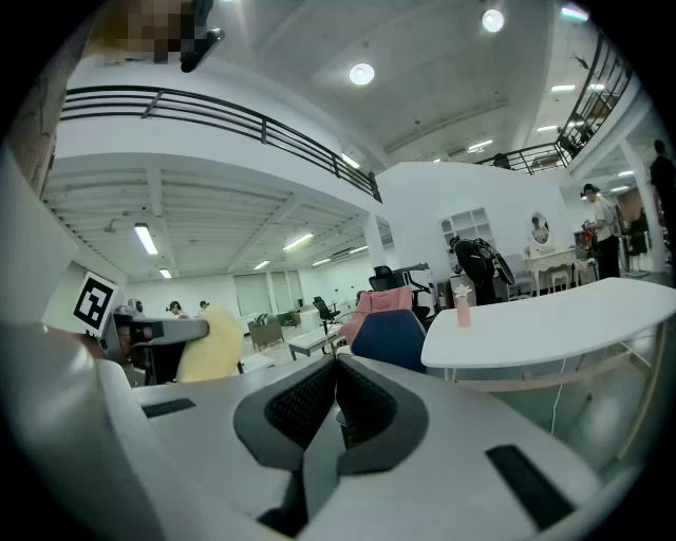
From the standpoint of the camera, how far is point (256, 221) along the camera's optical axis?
285.2 cm

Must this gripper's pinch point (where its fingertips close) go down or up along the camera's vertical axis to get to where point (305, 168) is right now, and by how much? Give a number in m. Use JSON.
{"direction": "up", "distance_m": 1.500}

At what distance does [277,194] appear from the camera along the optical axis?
2247 mm

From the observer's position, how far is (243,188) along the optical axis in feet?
6.122

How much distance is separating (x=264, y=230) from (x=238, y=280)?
3598 millimetres

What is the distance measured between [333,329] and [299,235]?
2.915m

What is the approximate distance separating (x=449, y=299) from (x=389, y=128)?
5.931 meters

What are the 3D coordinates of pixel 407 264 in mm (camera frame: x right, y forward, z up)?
(1558, 3476, 215)

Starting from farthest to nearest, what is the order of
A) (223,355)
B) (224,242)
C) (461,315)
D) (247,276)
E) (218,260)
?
1. (247,276)
2. (218,260)
3. (224,242)
4. (461,315)
5. (223,355)

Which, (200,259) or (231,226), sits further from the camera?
(200,259)

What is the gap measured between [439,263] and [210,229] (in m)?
4.662

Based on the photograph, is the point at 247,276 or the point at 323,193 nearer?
the point at 323,193

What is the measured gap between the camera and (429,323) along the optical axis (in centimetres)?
213.5

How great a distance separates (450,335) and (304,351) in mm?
1395

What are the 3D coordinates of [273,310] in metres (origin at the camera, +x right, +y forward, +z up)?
(-2.585, 5.906, -1.413)

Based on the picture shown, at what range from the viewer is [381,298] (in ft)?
5.977

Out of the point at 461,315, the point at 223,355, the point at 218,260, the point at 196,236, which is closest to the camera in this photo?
the point at 223,355

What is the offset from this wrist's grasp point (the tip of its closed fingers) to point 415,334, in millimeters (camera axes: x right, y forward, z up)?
(399, 637, -256)

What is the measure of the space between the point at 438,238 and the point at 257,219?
3.660 meters

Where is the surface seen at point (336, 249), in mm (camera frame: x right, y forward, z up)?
(-101, 6085, 933)

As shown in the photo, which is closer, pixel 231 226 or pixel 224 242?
pixel 231 226

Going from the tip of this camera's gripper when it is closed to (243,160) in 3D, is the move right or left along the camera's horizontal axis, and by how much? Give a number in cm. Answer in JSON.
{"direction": "left", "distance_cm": 96.9}

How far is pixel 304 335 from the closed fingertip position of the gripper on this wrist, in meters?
1.970

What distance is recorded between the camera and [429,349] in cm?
49.0

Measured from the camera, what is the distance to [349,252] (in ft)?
19.840

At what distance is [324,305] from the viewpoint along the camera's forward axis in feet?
16.168

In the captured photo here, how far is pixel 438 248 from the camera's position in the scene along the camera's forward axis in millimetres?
2968
